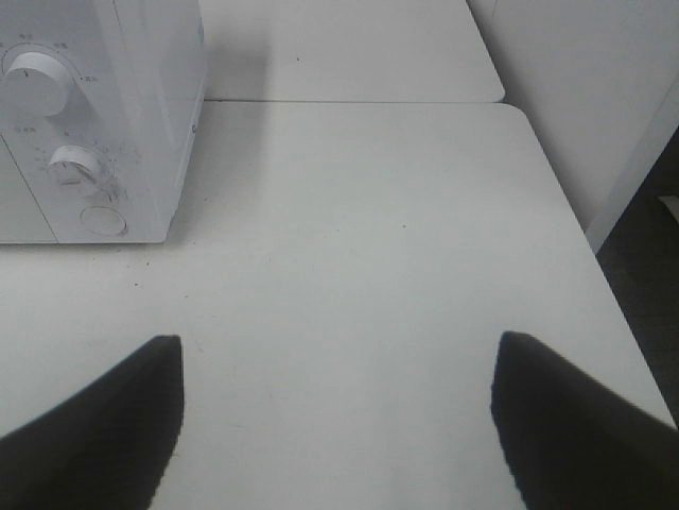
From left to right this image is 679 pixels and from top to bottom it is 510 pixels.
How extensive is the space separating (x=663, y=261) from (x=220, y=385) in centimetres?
142.1

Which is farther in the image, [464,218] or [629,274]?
[629,274]

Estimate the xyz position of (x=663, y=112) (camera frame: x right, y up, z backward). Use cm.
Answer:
(27.9, 10.5, -46.0)

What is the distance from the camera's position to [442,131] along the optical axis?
635 millimetres

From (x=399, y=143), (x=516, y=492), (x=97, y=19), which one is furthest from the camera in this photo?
(x=399, y=143)

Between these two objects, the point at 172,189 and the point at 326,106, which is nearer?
the point at 172,189

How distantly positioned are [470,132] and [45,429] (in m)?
0.612

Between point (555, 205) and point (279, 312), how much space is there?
311 millimetres

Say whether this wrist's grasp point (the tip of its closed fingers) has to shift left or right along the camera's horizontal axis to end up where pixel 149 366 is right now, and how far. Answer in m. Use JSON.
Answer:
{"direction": "left", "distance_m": 0.035}

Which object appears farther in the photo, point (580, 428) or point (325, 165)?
point (325, 165)

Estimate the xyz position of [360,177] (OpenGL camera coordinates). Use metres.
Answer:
(0.023, 0.061, -0.573)

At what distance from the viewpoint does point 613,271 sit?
141.6 centimetres

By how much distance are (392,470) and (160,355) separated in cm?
30.7

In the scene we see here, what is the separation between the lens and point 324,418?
391 millimetres

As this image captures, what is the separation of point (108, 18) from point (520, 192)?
0.420m

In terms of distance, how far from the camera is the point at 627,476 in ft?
0.237

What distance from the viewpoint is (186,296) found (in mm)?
458

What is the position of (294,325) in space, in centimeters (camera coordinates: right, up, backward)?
(-3.7, -7.6, -44.3)

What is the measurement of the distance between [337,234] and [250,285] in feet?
0.330

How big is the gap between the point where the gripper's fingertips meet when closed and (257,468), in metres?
0.283

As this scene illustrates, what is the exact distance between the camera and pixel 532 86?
68.2cm

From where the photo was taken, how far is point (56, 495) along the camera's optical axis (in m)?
0.067

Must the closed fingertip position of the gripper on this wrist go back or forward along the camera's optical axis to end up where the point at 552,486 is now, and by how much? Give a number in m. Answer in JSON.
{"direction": "back", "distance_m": 0.025}

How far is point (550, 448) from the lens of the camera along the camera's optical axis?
9.6cm

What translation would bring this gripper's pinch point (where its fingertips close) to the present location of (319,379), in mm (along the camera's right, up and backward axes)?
(-15, -81, -290)

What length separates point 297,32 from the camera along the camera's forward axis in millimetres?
773

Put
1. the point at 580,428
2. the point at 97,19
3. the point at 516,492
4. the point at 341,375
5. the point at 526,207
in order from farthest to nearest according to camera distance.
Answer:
the point at 526,207 > the point at 341,375 > the point at 516,492 > the point at 97,19 > the point at 580,428
